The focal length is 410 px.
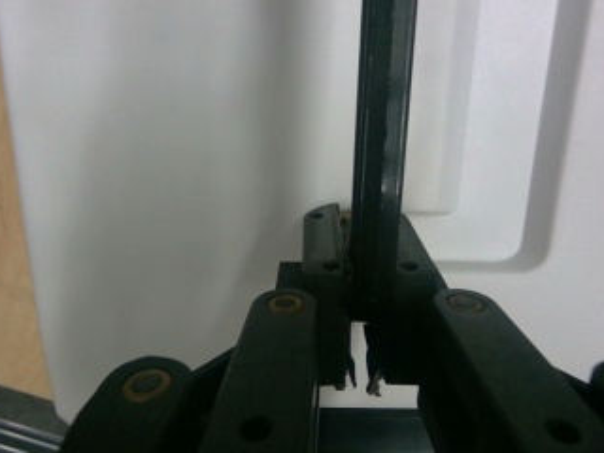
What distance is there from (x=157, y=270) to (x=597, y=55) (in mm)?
177

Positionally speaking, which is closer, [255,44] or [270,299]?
[270,299]

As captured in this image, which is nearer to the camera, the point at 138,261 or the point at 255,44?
the point at 255,44

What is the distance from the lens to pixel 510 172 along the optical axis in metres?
0.158

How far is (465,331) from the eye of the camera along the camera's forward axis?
0.068 metres

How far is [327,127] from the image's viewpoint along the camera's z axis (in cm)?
14.5

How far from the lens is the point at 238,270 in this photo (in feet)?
0.541

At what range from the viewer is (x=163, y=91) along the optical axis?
0.469 feet

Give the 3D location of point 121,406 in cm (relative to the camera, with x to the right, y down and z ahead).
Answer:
(-2.4, 2.4, 5.6)

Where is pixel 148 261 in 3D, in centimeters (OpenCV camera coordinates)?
(-6.1, 1.4, 16.6)

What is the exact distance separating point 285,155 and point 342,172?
0.021m

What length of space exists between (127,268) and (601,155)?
0.613 feet

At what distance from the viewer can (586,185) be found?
15.2 centimetres

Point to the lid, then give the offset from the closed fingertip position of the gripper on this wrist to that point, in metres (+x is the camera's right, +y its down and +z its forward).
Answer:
(176, 170), offset (-0.059, -0.028, 0.041)

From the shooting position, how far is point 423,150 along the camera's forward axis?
0.504 ft

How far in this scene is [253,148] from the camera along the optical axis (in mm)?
150

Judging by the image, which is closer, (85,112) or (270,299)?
(270,299)

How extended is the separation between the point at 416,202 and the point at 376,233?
0.087 meters

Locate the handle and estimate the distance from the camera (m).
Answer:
[382,133], 0.076 m
